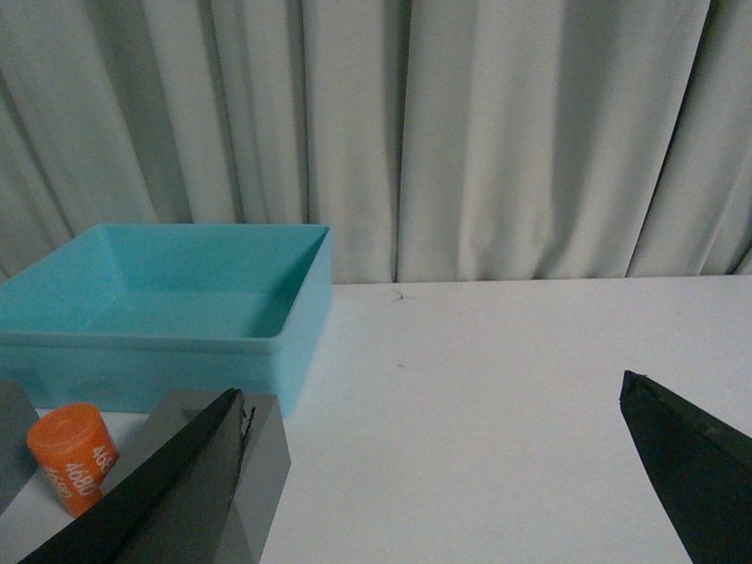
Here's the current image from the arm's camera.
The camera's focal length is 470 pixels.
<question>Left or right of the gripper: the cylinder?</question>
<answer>left</answer>
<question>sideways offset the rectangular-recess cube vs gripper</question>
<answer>0.087 m left</answer>
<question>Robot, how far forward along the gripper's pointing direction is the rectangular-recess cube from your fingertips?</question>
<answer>0.151 m</answer>
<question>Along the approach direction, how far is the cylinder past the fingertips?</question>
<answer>0.144 m</answer>
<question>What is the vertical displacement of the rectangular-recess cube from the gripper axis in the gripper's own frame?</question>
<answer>0.209 m down</answer>
